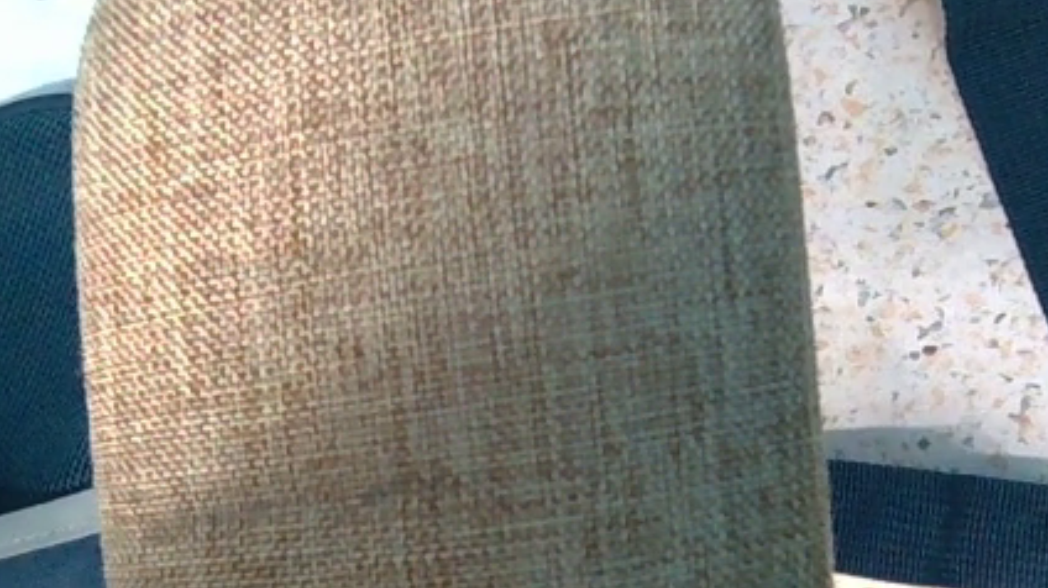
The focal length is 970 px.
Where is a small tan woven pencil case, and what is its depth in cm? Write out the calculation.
Pixel: (451, 428)
Edge pixels: (91, 435), (817, 391)
Apparent size = √((817 − 91)² + (435 − 391)²) = 727 px
Real size ≈ 5.4 cm
Distance from the camera = focal length × real size ÷ apparent size = 970 × 5.4 ÷ 727 = 7.2 cm
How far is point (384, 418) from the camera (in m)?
0.07
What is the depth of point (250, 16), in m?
0.07
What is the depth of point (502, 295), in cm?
6.8
